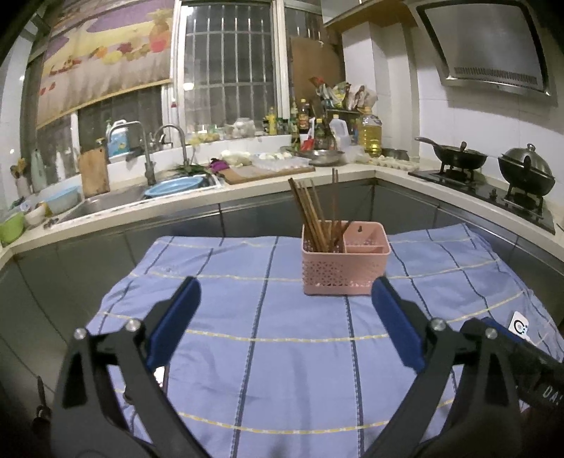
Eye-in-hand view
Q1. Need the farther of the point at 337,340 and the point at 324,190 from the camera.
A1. point at 324,190

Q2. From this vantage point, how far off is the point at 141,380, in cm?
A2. 4.2

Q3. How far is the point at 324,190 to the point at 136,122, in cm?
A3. 95.2

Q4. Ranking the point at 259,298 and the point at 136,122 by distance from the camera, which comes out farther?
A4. point at 136,122

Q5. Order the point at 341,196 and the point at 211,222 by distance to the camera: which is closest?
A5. point at 211,222

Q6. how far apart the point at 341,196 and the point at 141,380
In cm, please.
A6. 97.9

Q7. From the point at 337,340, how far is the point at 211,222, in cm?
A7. 59.4

